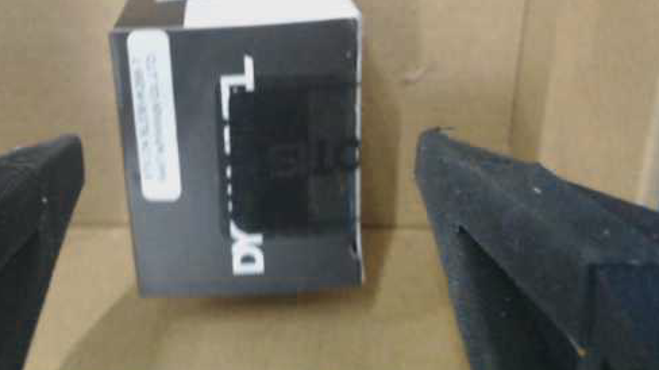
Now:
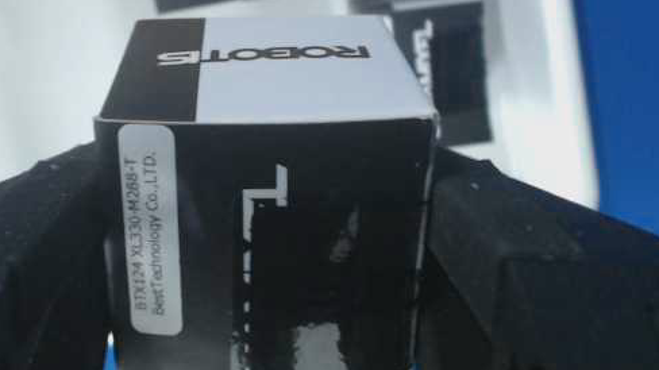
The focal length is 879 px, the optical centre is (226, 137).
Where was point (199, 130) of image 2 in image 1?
moved
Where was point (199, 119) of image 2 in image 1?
moved
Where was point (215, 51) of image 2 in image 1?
moved
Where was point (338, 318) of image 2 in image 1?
moved
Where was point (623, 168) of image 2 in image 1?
out of view
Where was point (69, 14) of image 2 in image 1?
out of view
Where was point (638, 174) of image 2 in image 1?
out of view
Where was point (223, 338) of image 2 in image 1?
moved
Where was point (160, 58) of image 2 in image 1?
moved
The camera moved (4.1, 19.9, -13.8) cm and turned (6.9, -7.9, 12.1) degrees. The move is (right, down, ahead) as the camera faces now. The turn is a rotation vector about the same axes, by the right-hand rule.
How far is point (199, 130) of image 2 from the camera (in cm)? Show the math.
In image 1: it moved, so can't triangulate
Depth by eye ≈ 12.7 cm
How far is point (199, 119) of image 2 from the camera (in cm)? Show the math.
In image 1: it moved, so can't triangulate
Depth by eye ≈ 12.8 cm
